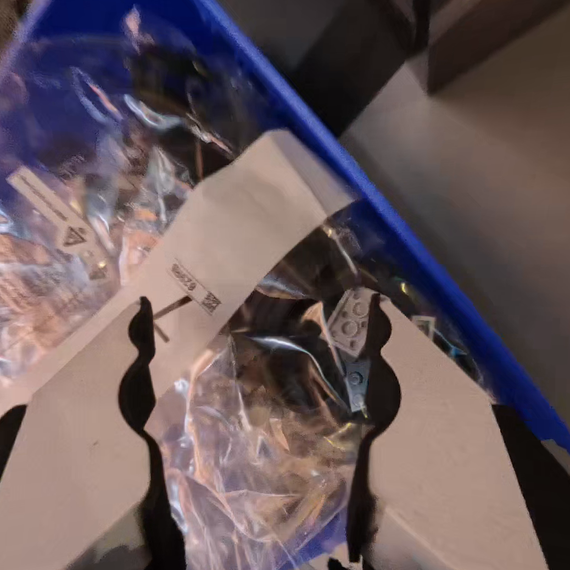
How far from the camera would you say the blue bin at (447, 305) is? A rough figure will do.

Somewhere near 0.18 m.

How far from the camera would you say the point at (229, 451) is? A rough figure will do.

Somewhere near 0.18 m.

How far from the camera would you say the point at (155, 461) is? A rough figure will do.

Somewhere near 0.07 m.

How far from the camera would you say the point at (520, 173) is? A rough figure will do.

Somewhere near 0.25 m.

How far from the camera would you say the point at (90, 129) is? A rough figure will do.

Somewhere near 0.18 m.

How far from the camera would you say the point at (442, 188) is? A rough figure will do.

Somewhere near 0.26 m.

